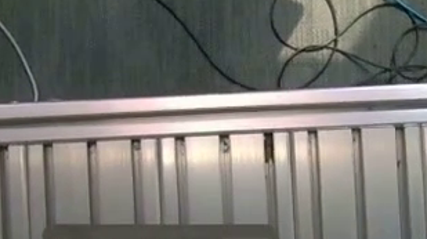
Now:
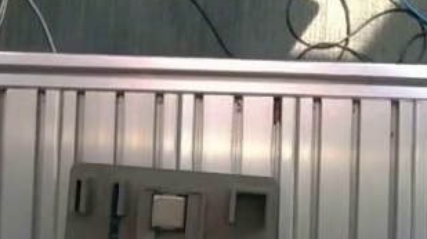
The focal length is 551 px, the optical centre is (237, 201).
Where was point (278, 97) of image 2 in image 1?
[268, 133]
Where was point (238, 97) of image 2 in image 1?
[224, 136]
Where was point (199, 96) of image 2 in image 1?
[180, 138]
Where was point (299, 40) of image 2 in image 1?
[285, 45]
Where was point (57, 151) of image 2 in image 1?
[26, 214]
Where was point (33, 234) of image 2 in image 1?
out of view
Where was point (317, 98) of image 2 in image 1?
[312, 131]
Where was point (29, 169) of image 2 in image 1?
out of view
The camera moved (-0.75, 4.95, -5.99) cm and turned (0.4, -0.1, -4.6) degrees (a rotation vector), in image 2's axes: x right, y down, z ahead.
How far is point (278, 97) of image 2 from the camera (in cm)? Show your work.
Match in image 1: (268, 133)
Lens distortion: small
With the camera's turn undone = (268, 133) rotated by (-0.4, 0.1, 4.6) degrees = (274, 140)
Parallax in y = 140 - 97 = 43 px
Pixels from centre = 140 - 201 = -61 px
Depth = (focal length · move down - pixels from centre · move ahead) / parallax = (551 · 4.95 - (-61) · (-5.99)) / 43 = (2727.45 - 365.39) / 43 = 2362.06 / 43 = 54.9 cm
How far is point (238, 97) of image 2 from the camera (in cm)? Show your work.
Match in image 1: (224, 136)
Lens distortion: small
With the camera's turn undone = (224, 136) rotated by (-0.4, 0.1, 4.6) degrees = (230, 139)
Parallax in y = 139 - 97 = 42 px
Pixels from centre = 139 - 201 = -62 px
Depth = (focal length · move down - pixels from centre · move ahead) / parallax = (551 · 4.95 - (-62) · (-5.99)) / 42 = (2727.45 - 371.38) / 42 = 2356.07 / 42 = 56.1 cm
